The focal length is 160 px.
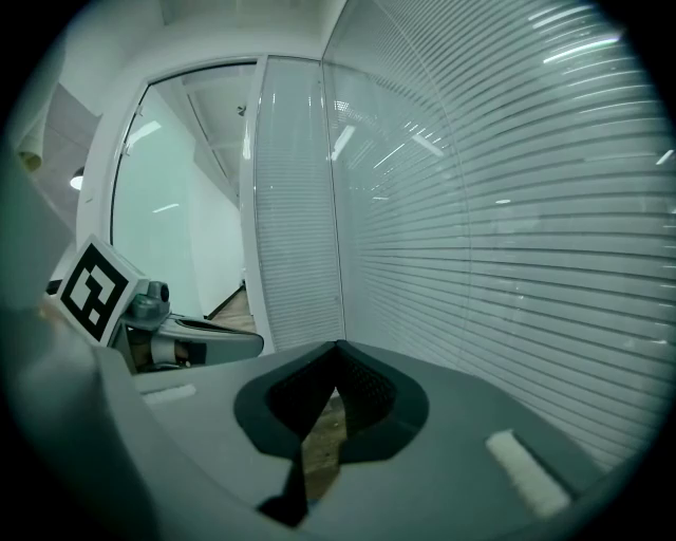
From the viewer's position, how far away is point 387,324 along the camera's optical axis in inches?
20.62

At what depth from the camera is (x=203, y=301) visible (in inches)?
85.33

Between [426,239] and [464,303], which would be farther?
[426,239]

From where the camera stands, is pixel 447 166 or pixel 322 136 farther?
pixel 322 136

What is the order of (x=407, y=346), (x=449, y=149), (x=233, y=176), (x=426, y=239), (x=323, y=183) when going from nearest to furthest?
1. (x=449, y=149)
2. (x=426, y=239)
3. (x=407, y=346)
4. (x=323, y=183)
5. (x=233, y=176)

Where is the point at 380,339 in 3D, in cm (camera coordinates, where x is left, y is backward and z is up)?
(-16.0, -56.8, -28.8)

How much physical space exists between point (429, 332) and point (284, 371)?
39.8cm

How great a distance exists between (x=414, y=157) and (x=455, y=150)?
0.371 feet

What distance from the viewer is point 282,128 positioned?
676 mm

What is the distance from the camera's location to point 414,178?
335mm

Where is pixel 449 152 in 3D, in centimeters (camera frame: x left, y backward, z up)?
(-21.5, -23.5, 21.8)

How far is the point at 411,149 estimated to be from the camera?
1.054ft

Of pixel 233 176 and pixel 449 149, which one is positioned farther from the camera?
pixel 233 176

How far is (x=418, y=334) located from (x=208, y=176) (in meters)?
4.129

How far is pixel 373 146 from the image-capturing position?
457mm

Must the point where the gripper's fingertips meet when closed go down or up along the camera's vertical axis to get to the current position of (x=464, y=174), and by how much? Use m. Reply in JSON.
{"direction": "up", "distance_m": 0.216}

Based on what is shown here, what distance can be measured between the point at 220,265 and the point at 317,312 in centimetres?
332.9

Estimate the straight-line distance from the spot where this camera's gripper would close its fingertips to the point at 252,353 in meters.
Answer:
0.093

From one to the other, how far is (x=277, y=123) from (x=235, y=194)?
15.558 ft

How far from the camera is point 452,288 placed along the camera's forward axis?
285 mm

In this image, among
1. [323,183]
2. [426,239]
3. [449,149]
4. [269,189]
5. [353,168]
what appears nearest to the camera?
[449,149]

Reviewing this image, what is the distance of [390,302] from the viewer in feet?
1.638

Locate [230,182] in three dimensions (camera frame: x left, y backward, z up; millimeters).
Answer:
(3095, -3759, 2357)

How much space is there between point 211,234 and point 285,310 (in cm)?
316.8

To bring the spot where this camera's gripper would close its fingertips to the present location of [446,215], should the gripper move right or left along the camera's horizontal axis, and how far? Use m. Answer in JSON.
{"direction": "right", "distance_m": 0.222}

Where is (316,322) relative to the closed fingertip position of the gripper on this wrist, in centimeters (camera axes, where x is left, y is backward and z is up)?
(11.6, -72.8, -26.5)

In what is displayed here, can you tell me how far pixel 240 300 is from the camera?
329.1cm
